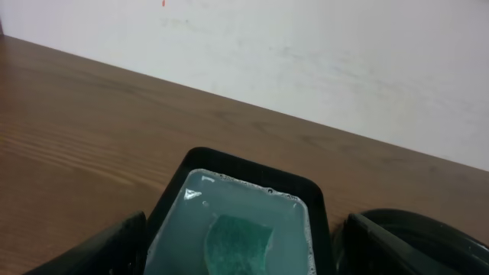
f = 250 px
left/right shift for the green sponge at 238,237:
left 7 mm
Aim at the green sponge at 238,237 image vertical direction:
down
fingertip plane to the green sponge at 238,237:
110 mm
